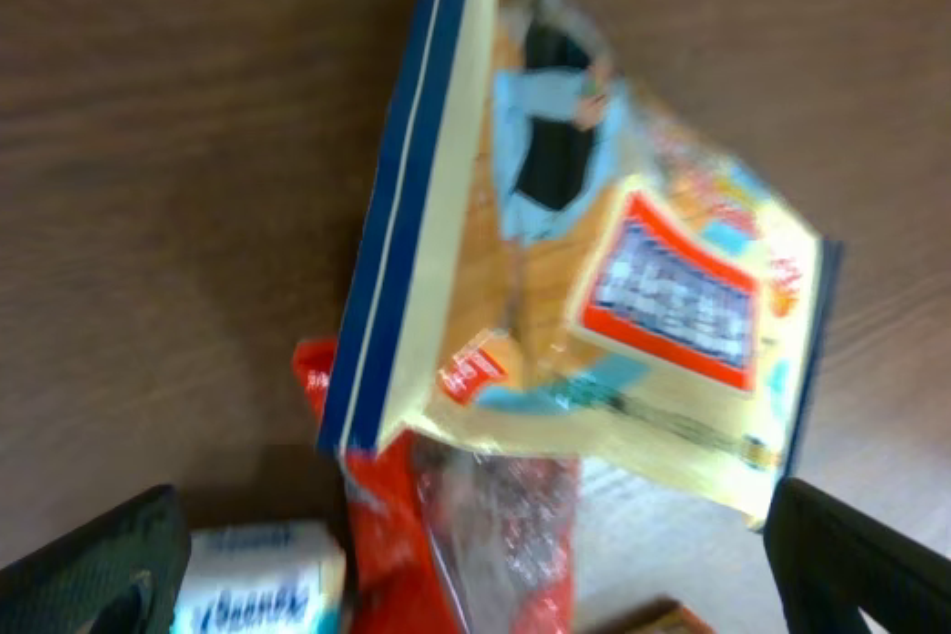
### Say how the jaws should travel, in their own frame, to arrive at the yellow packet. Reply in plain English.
Go 31 mm to the right, 3 mm up and 78 mm forward.

